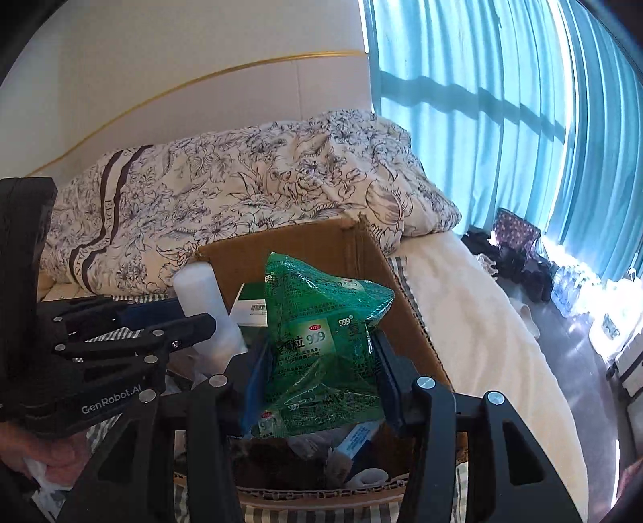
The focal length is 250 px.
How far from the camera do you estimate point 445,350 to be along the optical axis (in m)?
0.294

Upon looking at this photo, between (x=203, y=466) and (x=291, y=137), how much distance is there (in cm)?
69.8

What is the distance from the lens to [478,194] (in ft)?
4.198

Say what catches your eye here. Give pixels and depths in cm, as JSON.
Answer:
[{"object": "green packet", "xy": [322, 354], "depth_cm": 9.7}]

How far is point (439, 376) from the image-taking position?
131mm

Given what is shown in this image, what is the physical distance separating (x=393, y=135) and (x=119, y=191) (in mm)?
948

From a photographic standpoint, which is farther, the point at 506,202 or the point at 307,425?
the point at 506,202

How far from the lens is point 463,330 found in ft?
1.026

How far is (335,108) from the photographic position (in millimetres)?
967

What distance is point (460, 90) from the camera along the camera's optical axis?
0.898 m

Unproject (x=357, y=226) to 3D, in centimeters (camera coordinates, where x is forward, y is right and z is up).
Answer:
(29.2, 4.3, 5.2)

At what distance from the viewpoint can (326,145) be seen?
1.758 feet

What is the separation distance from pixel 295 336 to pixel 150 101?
147.6 centimetres

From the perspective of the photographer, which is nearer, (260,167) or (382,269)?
(382,269)

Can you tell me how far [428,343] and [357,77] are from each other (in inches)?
46.47

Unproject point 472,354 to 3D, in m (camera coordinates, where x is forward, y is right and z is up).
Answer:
(0.279, 0.206, -0.114)

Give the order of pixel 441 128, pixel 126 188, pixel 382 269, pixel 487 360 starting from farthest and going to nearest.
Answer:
pixel 441 128 → pixel 126 188 → pixel 487 360 → pixel 382 269

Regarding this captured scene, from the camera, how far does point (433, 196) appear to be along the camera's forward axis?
0.497 m
